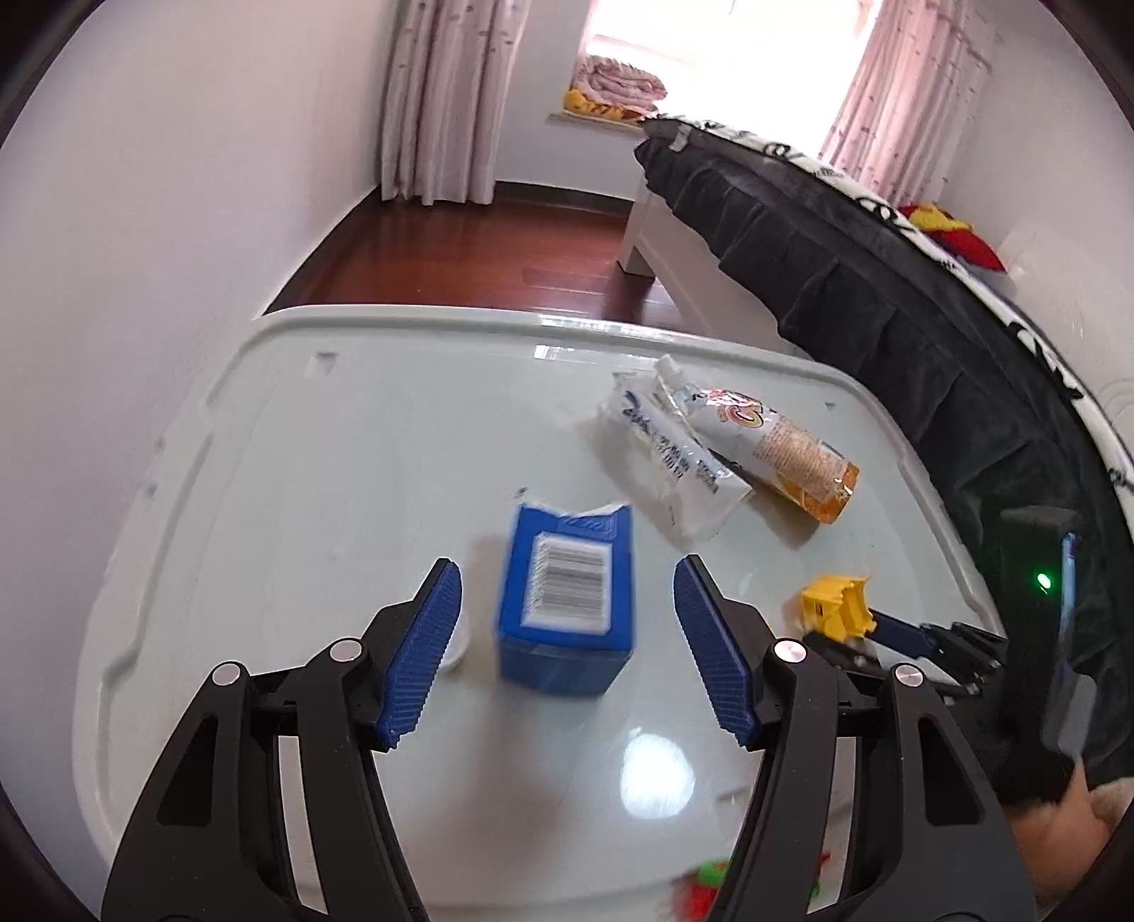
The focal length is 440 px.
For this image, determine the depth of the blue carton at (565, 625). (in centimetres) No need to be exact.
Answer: About 14 centimetres.
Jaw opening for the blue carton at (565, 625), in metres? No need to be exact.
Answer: It's about 0.05 metres across.
